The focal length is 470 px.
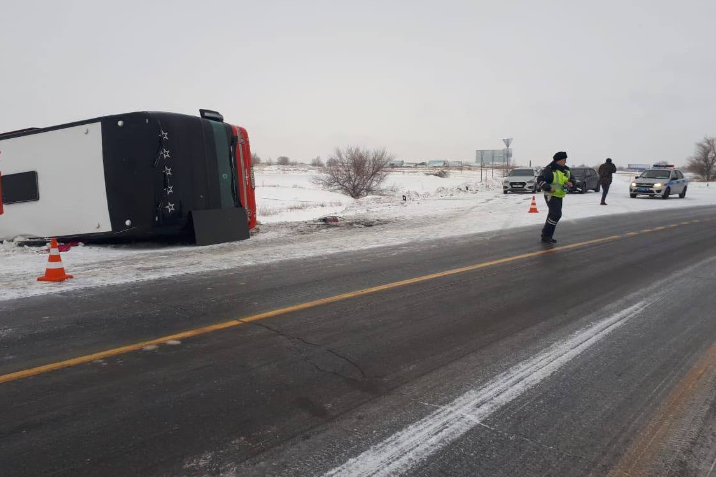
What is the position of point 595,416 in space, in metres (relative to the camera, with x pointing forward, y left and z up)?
(2.97, -1.51, -1.13)

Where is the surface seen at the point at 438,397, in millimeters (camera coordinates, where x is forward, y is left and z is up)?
(3183, -548, -1088)

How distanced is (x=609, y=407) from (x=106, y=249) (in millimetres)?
9852

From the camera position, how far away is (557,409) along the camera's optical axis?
9.98 ft

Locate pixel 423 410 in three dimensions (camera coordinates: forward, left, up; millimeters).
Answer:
(2999, -422, -1107)

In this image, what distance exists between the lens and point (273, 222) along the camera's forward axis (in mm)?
17324

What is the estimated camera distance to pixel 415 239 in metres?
11.3

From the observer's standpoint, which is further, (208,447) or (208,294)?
(208,294)

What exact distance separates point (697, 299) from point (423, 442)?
505cm

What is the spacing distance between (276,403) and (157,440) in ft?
2.44

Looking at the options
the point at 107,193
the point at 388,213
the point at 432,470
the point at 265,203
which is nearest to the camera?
the point at 432,470

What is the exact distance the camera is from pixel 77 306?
5370 mm

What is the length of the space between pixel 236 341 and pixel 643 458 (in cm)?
314

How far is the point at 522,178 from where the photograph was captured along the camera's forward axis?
95.9 feet

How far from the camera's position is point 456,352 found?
3996 millimetres

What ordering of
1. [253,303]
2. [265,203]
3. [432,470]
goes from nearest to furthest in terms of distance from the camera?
[432,470], [253,303], [265,203]

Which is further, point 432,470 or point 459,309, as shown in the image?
point 459,309

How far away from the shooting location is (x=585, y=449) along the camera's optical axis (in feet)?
8.56

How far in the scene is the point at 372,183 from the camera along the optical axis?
121 feet

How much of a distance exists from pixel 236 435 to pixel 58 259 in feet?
17.9

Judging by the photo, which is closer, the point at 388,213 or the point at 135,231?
the point at 135,231

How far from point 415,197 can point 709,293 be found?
22.0 meters

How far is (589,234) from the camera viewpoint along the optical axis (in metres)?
12.1
